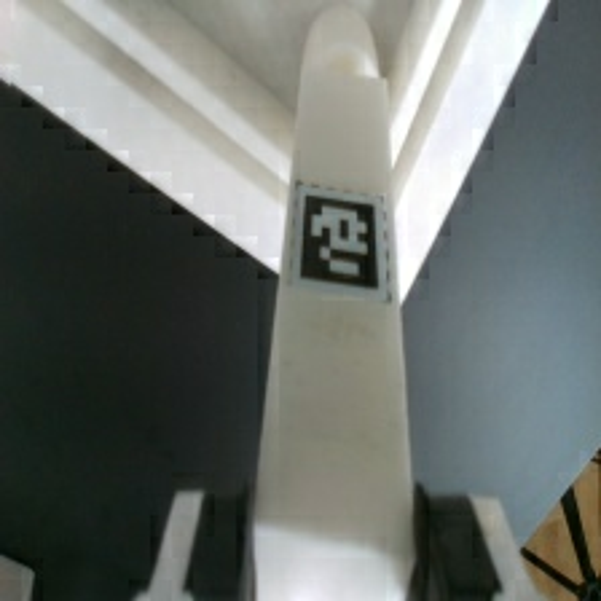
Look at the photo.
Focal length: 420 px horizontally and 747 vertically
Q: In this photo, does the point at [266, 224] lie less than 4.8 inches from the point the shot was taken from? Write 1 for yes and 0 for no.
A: 0
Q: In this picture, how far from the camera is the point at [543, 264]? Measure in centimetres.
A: approx. 22.8 centimetres
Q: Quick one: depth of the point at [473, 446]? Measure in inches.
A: approx. 11.1 inches
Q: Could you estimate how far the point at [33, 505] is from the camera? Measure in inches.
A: approx. 12.2 inches
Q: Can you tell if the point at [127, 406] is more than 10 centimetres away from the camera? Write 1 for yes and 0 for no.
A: 1
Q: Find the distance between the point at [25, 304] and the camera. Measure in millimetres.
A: approx. 242 millimetres
